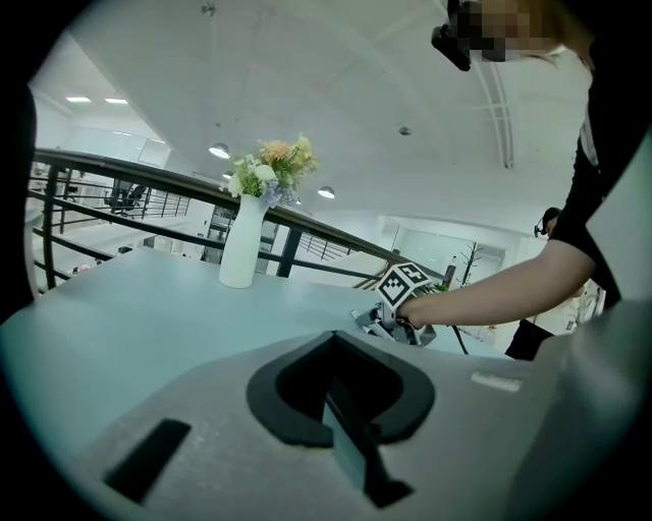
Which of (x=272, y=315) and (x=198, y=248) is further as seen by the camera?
(x=198, y=248)

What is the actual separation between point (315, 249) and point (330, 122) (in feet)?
14.24

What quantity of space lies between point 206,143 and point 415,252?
757.3cm

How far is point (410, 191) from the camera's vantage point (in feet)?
10.94

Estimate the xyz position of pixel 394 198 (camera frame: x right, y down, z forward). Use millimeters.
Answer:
(1673, -1510, 3656)

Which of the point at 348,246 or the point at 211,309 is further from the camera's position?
the point at 348,246

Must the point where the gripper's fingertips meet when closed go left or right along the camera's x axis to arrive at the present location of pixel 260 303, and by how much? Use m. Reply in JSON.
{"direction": "left", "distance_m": 0.174}

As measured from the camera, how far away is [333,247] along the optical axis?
5.58m

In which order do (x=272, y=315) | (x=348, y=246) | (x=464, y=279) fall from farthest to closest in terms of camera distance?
1. (x=464, y=279)
2. (x=348, y=246)
3. (x=272, y=315)

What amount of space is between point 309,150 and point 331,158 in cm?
438.5

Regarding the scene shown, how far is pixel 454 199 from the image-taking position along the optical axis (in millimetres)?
2559

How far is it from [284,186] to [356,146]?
12.777ft

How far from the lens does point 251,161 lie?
0.954ft

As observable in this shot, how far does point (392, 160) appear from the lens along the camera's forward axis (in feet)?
11.24

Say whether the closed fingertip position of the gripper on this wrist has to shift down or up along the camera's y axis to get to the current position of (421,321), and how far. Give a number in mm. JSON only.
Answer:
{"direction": "down", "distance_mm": 67}

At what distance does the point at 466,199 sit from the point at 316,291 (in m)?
3.56

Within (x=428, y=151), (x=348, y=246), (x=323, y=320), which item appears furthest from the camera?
(x=428, y=151)

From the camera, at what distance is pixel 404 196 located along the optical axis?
3445 millimetres

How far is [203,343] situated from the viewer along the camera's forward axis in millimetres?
166

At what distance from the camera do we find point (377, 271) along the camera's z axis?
3.22 metres

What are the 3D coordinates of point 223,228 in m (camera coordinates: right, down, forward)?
(-4.309, -1.167, 5.441)

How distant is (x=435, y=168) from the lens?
9.287 ft

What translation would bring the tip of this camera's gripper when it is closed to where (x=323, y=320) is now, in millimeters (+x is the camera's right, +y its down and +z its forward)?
(-24, 105, 259)

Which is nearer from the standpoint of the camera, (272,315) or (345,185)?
(272,315)

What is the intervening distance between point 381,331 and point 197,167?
7179mm

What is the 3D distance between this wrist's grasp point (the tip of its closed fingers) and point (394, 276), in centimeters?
21.5

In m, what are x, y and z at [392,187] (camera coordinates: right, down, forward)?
(1.650, -1.833, 3.675)
